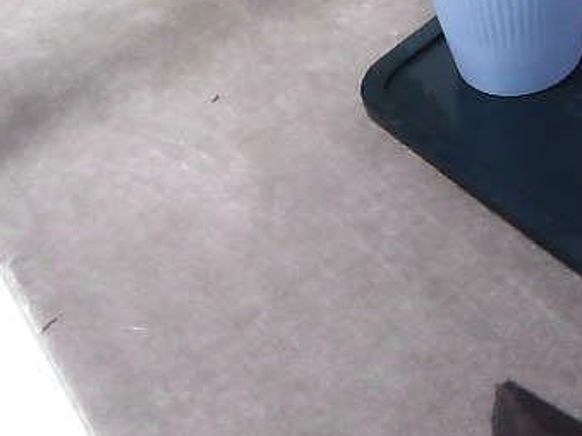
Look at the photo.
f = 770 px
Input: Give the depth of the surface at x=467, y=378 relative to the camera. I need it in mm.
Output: 300 mm.
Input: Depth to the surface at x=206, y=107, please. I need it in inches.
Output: 17.3 in.
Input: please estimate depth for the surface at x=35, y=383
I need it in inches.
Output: 14.2 in.
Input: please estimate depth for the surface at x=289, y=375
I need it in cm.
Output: 32.3 cm.
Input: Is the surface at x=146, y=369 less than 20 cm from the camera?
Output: No.
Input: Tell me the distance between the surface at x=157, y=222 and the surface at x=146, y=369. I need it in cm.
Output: 8.5 cm.
